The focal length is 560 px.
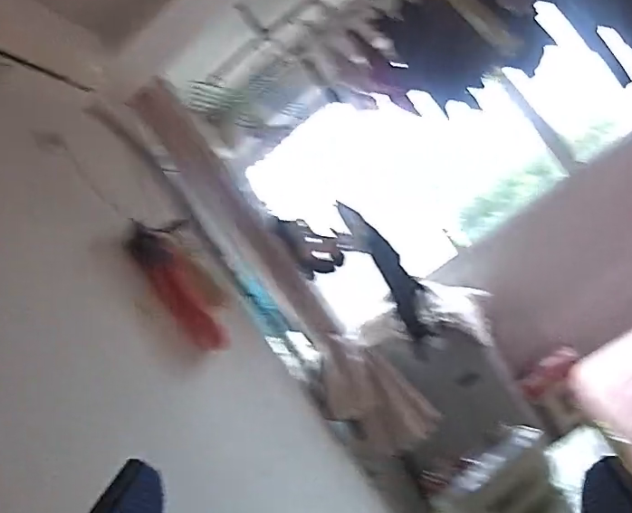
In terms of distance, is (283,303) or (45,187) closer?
(45,187)

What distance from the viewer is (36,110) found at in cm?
152.6

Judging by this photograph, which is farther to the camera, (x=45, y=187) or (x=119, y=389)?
(x=45, y=187)

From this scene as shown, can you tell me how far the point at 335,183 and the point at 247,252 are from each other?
110.5 centimetres

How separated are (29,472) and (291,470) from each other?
852 mm

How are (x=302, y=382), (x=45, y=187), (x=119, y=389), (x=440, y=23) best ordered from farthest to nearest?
(x=440, y=23) > (x=302, y=382) > (x=45, y=187) > (x=119, y=389)

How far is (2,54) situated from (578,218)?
2.668 meters

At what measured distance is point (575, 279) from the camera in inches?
104.60

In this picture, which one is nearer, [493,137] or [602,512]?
[602,512]

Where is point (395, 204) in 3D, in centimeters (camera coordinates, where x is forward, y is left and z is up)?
(299.4, -42.5, 28.7)

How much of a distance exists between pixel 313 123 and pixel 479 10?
1164 millimetres

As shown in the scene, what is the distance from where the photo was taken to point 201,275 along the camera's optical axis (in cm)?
157.2

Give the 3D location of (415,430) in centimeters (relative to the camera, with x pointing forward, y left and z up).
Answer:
(196.3, -36.2, -63.9)

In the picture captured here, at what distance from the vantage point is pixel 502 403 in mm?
2239

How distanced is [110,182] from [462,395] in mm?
1625

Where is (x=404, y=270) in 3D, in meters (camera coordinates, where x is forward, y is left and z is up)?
(2.209, -0.351, -0.052)

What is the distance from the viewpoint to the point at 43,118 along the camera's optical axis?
1.534 meters

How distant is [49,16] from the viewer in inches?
62.47

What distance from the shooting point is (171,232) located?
5.306 ft

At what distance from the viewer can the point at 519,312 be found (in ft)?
8.945

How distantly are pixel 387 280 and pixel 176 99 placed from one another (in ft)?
3.948

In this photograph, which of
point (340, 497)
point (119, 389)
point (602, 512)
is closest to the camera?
point (602, 512)

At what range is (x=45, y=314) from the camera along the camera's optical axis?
105.7 centimetres
